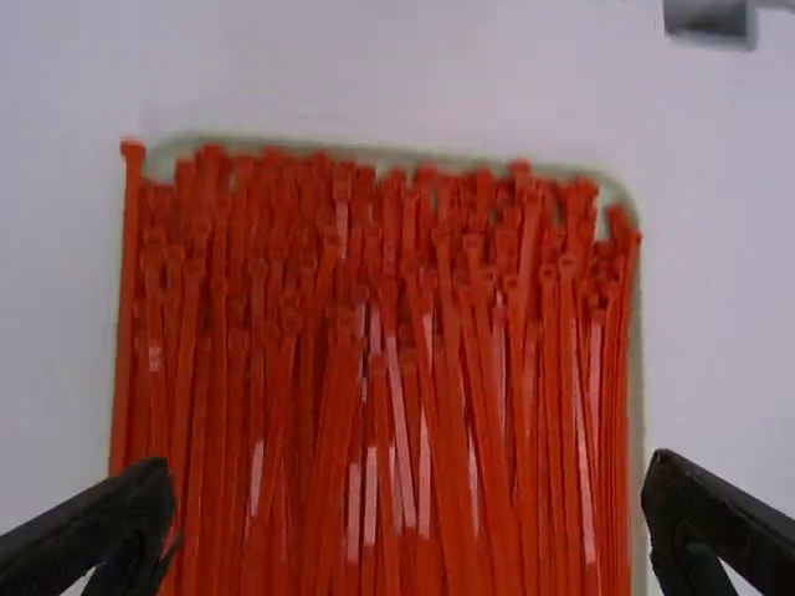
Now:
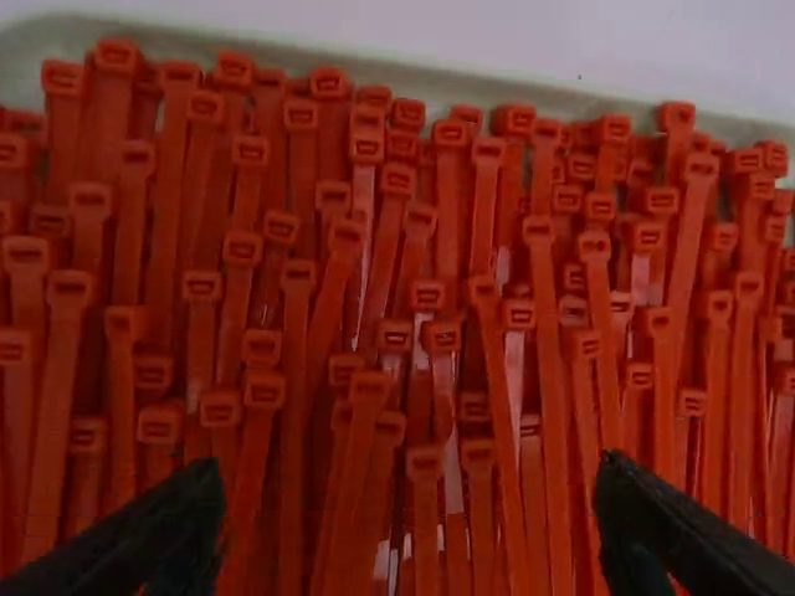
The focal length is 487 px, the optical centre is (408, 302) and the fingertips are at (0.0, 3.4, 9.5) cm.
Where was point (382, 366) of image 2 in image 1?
[354, 308]
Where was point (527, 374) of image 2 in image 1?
[435, 314]
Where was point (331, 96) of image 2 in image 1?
[322, 168]
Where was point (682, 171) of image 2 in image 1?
[523, 200]
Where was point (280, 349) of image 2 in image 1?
[299, 301]
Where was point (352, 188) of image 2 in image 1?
[335, 215]
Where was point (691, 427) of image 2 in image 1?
[536, 347]
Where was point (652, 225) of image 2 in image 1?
[506, 230]
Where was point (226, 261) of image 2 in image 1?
[270, 256]
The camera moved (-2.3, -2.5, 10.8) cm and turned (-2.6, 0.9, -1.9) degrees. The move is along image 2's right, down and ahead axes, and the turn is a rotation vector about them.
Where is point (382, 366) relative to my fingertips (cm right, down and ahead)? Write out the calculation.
Same point in image 1: (354, 308)
Lens distortion: small
Corrected for the turn = (354, 308) rotated by (2.6, -0.9, 1.9) degrees = (346, 284)
Parallax in y = 284 - 366 = -82 px
Pixels from centre = 284 - 302 = -18 px
Depth = (focal length * move down - pixels from centre * move ahead) / parallax = (487 * (-2.5) - (-18) * 10.8) / (-82) = (-1217.5 - (-194.4)) / (-82) = -1023.1 / (-82) = 12.5 cm
Right of the camera = (x - centre x) * depth / focal length = (382 - 408) * 12.5 / 487 = -0.7 cm
Down from the camera = (y - centre y) * depth / focal length = (366 - 302) * 12.5 / 487 = 1.6 cm
From the fingertips = (right, down, depth) - fingertips = (-0.7, 1.6, 12.5) - (0.0, 3.4, 9.5) = (-0.7, -1.8, 3.0) cm
If I closed now, would that point be between the fingertips? no
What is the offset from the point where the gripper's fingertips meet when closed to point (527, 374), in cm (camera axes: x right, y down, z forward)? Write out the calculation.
Same point in image 1: (435, 314)
Lens distortion: small
Corrected for the turn = (435, 314) rotated by (2.6, -0.9, 1.9) degrees = (427, 293)
Parallax in x = 427 - 527 = -100 px
Pixels from centre = 427 - 408 = 19 px
Depth = (focal length * move right - pixels from centre * move ahead) / parallax = (487 * (-2.3) - 19 * 10.8) / (-100) = (-1120.1 - 205.2) / (-100) = -1325.3 / (-100) = 13.3 cm
Right of the camera = (x - centre x) * depth / focal length = (527 - 408) * 13.3 / 487 = 3.2 cm
Down from the camera = (y - centre y) * depth / focal length = (374 - 302) * 13.3 / 487 = 2.0 cm
From the fingertips = (right, down, depth) - fingertips = (3.2, 2.0, 13.3) - (0.0, 3.4, 9.5) = (3.2, -1.4, 3.8) cm
If I closed now, would that point be between the fingertips? no
